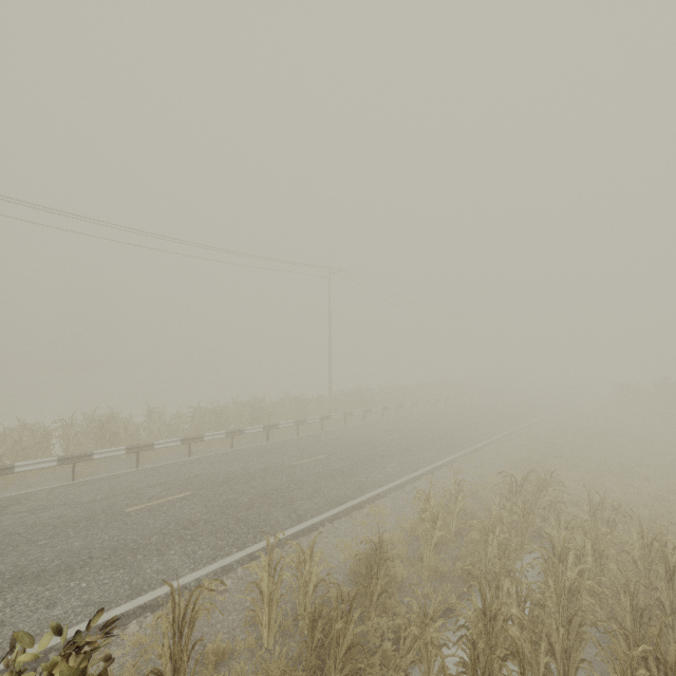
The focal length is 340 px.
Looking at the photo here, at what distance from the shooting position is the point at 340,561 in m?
7.80

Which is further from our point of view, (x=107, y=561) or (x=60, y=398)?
(x=60, y=398)

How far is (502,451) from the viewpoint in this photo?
56.7ft

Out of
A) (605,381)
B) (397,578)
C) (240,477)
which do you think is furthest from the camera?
(605,381)

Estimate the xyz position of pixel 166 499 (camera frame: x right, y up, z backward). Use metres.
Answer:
(-5.05, -4.74, -9.95)

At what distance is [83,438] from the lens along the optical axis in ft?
46.8

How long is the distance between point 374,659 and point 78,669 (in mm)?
4540

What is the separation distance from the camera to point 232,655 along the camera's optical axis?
17.4ft

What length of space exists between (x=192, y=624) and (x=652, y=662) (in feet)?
18.5

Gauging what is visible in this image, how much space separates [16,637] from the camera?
2424mm

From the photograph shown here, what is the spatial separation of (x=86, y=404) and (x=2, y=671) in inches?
1225

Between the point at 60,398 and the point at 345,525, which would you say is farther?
the point at 60,398

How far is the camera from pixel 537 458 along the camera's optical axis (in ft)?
50.3

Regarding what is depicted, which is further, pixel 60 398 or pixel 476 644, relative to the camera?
pixel 60 398

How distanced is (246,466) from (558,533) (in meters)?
10.1

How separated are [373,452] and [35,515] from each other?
11.6 metres

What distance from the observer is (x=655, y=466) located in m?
15.1

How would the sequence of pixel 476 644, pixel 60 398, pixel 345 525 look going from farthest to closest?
pixel 60 398 → pixel 345 525 → pixel 476 644

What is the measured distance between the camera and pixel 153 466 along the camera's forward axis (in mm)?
12938
